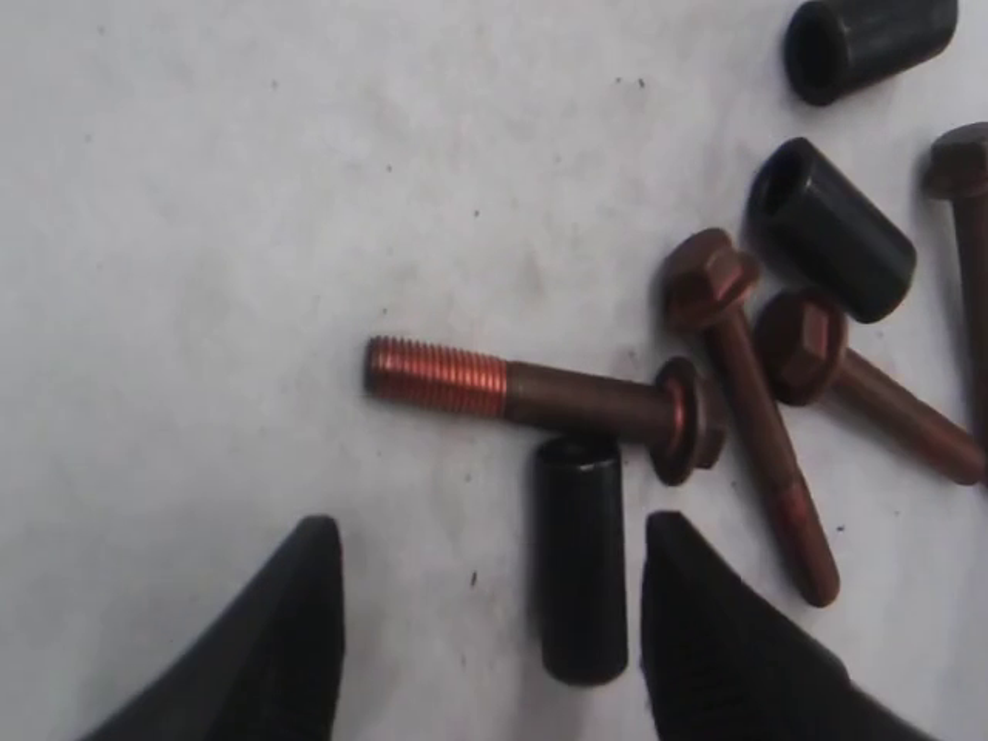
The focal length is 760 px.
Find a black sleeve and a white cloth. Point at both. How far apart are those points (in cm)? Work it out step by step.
Black sleeve: at (582, 558), depth ≈ 12.8 cm
White cloth: at (187, 232), depth ≈ 11.4 cm
Offset in the image plane ≈ 8.0 cm
Depth offset = 12.8 − 11.4 = 1.4 cm
Distance = √(offset in the image plane² + depth offset²) = √(8.0² + 1.4²) = 8.1 cm
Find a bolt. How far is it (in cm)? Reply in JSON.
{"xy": [541, 405], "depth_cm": 12.9}
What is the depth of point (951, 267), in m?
0.170
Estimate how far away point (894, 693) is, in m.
0.171
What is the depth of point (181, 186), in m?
0.113
